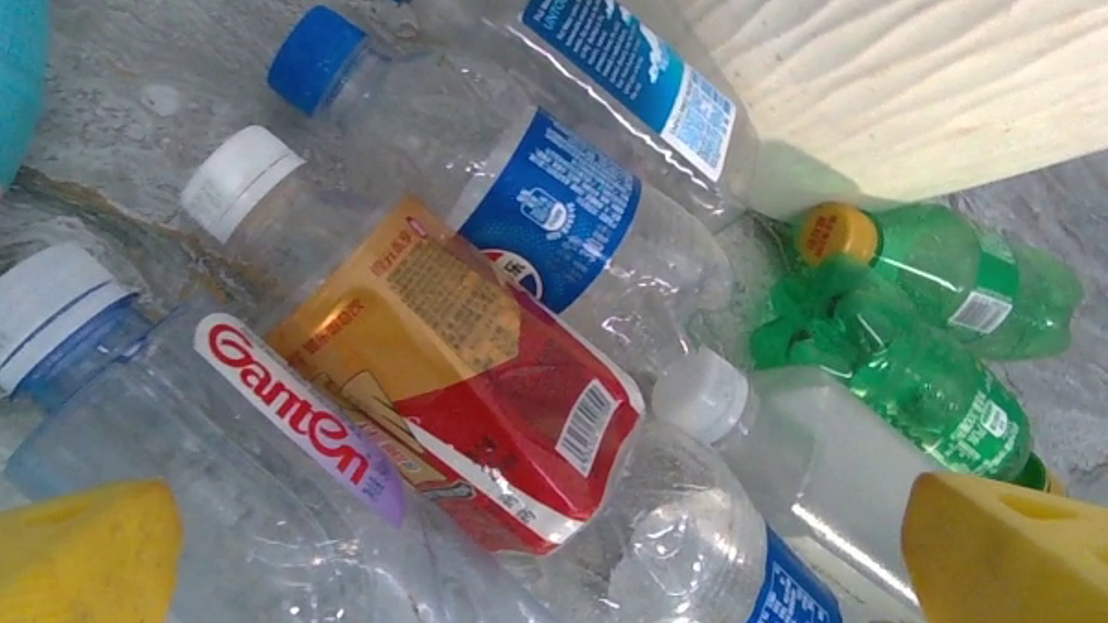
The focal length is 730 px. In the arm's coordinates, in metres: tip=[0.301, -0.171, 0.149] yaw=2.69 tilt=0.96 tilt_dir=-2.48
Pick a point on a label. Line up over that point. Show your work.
Label: at (574, 15)
Where the gripper would land: (340, 524)
Gap right in the image ≈ 0.059 m
Gap up in the image ≈ 0.154 m
Image right, in the arm's axes = (cos(yaw), sin(yaw)) = (cos(2.69), sin(2.69)) = (-0.900, 0.436)
Image up, in the arm's axes = (-sin(yaw), cos(yaw)) = (-0.436, -0.900)
Move = gap right × image right + gap up × image up = 0.059 × (-0.900, 0.436) + 0.154 × (-0.436, -0.900) = (-0.120, -0.113) m
Target = tip + move = (0.301, -0.171) + (-0.120, -0.113) = (0.181, -0.284) m
Distance to move = √((-0.120)² + (-0.113)²) = 0.165 m
Lined up before moving (within 0.02 m)? 0.165 ≥ 0.02, so no
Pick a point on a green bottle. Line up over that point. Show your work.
Green bottle: at (1003, 295)
Where the gripper would land: (340, 524)
Gap right in the image ≈ 0.287 m
Gap up in the image ≈ 0.098 m
Image right, in the arm's axes = (cos(yaw), sin(yaw)) = (cos(2.69), sin(2.69)) = (-0.900, 0.436)
Image up, in the arm's axes = (-sin(yaw), cos(yaw)) = (-0.436, -0.900)
Move = gap right × image right + gap up × image up = 0.287 × (-0.900, 0.436) + 0.098 × (-0.436, -0.900) = (-0.301, 0.037) m
Target = tip + move = (0.301, -0.171) + (-0.301, 0.037) = (0.000, -0.134) m
Distance to move = √((-0.301)² + 0.037²) = 0.303 m
Lined up before moving (within 0.02 m)? 0.303 ≥ 0.02, so no
